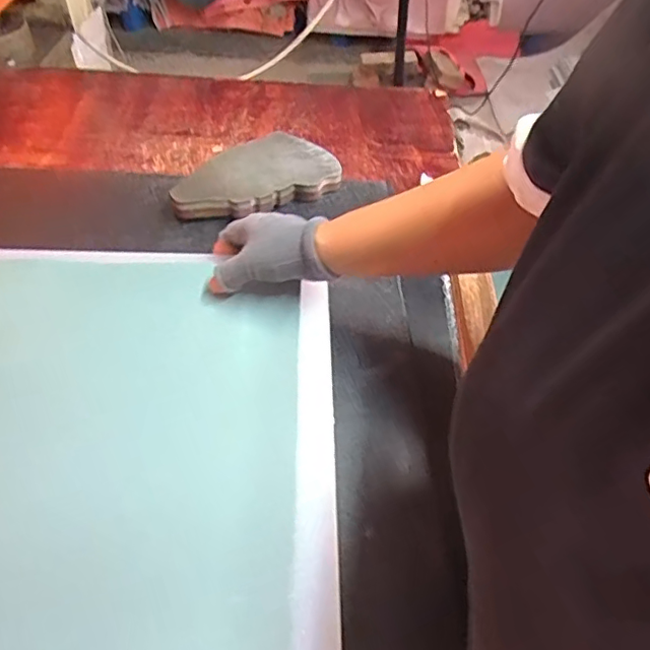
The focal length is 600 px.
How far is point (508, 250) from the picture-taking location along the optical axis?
0.450 meters

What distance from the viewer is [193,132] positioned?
2.545 feet

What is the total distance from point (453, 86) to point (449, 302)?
74.51 inches

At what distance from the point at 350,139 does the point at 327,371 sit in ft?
1.312

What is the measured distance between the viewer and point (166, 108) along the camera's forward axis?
0.799 m

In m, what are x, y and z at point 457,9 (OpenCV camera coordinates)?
(0.555, -1.321, 2.530)

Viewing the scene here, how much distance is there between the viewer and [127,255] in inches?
22.05

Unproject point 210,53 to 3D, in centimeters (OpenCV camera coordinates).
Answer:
(-48.4, -115.1, 255.0)

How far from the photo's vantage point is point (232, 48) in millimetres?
2658

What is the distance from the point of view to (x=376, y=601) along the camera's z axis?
15.38 inches

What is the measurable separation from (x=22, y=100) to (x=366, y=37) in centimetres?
209.3

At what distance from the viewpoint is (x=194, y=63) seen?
247.9cm

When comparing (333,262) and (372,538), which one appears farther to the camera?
(333,262)

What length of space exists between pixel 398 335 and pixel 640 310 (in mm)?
352

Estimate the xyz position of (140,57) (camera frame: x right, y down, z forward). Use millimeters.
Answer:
(-736, -1069, 2402)

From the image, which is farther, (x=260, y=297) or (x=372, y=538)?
(x=260, y=297)

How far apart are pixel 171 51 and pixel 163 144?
195.1cm

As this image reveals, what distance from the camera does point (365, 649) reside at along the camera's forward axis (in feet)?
1.217

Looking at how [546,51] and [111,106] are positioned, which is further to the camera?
[546,51]

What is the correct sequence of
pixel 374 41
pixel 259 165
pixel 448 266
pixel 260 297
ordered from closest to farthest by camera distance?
pixel 448 266, pixel 260 297, pixel 259 165, pixel 374 41

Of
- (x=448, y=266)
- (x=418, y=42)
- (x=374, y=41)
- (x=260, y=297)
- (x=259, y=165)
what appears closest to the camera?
(x=448, y=266)

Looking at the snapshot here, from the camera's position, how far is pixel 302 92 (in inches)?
33.91

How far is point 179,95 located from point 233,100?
0.247ft
